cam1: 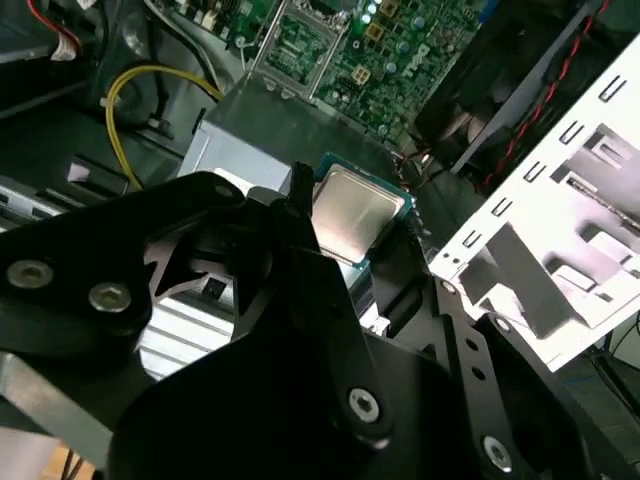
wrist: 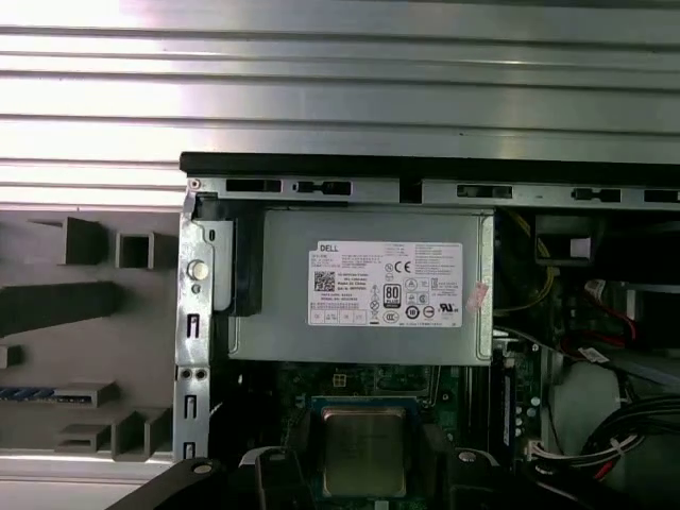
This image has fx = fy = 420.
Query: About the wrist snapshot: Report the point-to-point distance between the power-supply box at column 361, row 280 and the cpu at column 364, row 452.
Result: About 8.6 centimetres
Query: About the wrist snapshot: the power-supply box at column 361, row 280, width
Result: About 7.7 centimetres
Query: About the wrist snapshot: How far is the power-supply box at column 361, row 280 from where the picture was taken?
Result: About 21.2 centimetres
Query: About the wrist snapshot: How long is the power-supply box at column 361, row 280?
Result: About 11.4 centimetres
